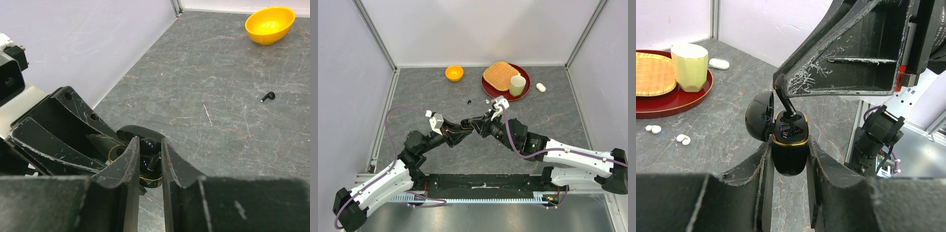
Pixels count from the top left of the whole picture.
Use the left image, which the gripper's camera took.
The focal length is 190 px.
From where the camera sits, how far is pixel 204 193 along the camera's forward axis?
0.04 m

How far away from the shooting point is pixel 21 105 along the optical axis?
0.17 m

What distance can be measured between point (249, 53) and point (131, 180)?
0.57 m

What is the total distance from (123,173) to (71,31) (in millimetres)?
647

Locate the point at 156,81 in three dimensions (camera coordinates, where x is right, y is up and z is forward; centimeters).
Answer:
(0.7, 11.6, 62.6)

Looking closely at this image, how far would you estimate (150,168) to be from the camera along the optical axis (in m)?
0.16

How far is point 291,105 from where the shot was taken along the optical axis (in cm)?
40.9

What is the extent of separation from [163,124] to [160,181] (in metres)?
0.36

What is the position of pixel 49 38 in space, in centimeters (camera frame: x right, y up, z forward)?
(-31.6, 23.6, 56.9)

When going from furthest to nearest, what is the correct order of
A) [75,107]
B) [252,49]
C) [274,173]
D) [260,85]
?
[252,49] → [260,85] → [274,173] → [75,107]

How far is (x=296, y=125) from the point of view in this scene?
0.38 m

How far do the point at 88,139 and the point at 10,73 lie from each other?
9.5 centimetres

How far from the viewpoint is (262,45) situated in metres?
0.53

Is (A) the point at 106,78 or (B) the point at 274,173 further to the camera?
(A) the point at 106,78

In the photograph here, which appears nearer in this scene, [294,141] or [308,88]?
[294,141]

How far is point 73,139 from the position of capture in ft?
0.65

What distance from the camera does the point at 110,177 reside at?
0.08 m
